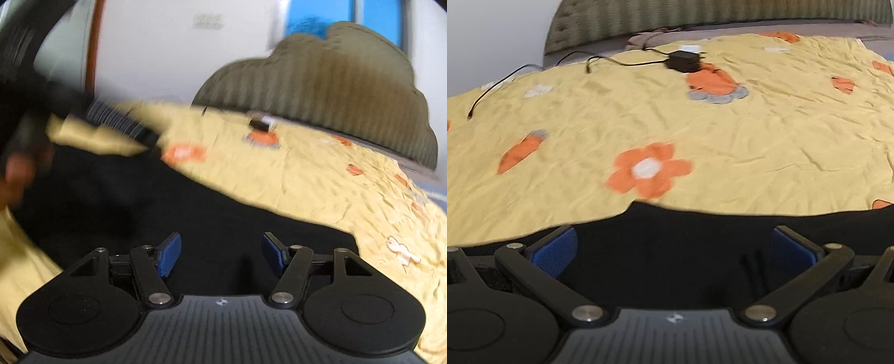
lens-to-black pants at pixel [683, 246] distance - 24.0 centimeters
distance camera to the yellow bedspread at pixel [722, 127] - 38.3 centimeters
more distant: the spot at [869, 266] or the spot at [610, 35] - the spot at [610, 35]
